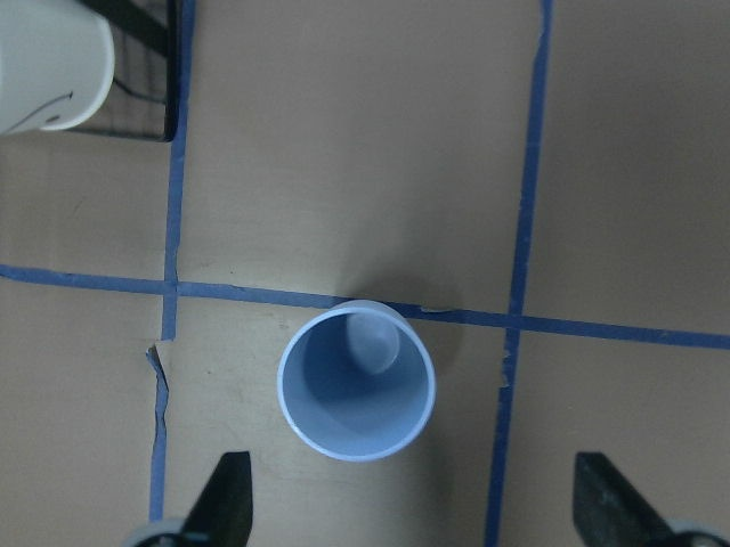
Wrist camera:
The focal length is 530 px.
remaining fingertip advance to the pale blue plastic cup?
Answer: Looks like 20.4 centimeters.
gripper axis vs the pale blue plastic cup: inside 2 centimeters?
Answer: Nope.
